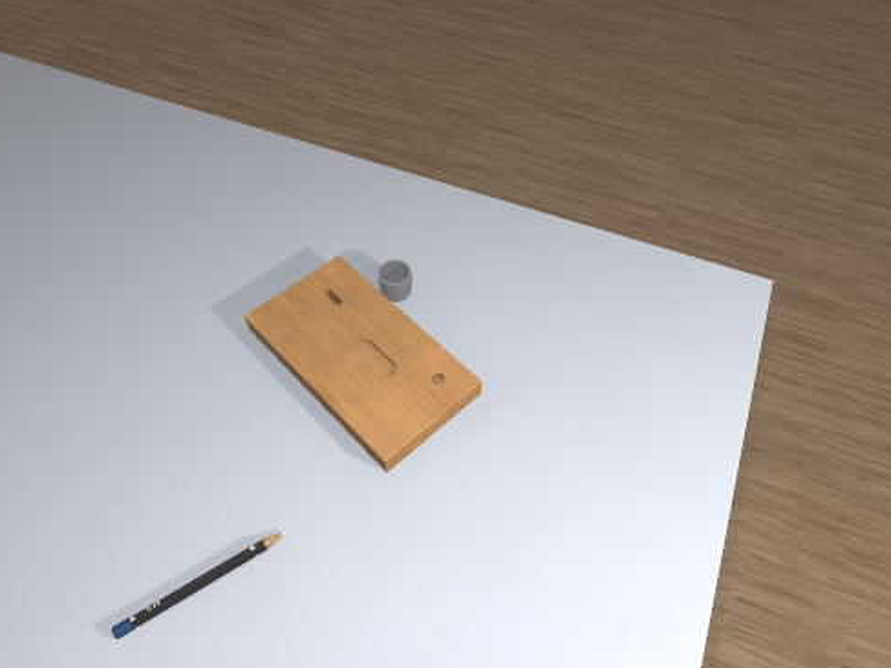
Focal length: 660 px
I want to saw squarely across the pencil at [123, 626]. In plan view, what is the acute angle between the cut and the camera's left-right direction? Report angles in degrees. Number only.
57
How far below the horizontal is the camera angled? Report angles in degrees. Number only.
55
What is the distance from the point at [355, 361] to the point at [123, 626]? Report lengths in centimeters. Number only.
27
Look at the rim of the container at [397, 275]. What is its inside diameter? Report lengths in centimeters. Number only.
3
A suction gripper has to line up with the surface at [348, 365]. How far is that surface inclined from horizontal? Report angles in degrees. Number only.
0
